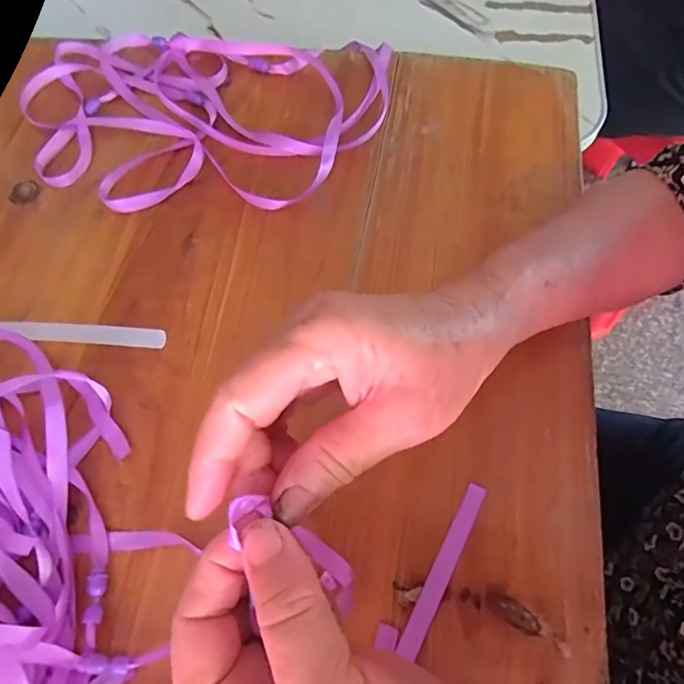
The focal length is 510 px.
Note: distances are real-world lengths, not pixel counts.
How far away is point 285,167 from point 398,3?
32.2cm

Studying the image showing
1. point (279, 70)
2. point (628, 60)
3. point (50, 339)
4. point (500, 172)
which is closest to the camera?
point (50, 339)

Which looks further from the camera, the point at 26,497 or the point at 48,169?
the point at 48,169

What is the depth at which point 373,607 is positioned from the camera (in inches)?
9.63

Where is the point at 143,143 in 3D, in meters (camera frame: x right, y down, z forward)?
(-0.154, -0.154, 0.393)

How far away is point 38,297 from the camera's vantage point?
1.087 ft

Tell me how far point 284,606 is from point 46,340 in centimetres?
24.5

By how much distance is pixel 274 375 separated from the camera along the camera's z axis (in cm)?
17.2

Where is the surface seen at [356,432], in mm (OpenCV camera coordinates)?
(5, 33, 183)

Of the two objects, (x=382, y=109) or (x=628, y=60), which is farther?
(x=628, y=60)

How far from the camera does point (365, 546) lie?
25.7 centimetres

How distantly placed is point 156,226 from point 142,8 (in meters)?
0.352

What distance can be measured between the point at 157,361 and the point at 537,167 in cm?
29.2

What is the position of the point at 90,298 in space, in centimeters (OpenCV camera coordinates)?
(-16.4, -2.8, 33.0)

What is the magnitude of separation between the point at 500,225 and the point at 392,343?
20.5cm

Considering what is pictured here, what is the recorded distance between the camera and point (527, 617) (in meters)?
0.243

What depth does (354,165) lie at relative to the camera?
0.366m

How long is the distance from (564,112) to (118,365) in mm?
369

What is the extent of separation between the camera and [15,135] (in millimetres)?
400

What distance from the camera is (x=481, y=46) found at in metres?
0.501

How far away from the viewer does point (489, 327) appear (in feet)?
0.658

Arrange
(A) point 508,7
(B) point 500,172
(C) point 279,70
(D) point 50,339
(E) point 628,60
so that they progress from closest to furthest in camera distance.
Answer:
(D) point 50,339, (B) point 500,172, (C) point 279,70, (A) point 508,7, (E) point 628,60

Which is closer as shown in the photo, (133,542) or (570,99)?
(133,542)
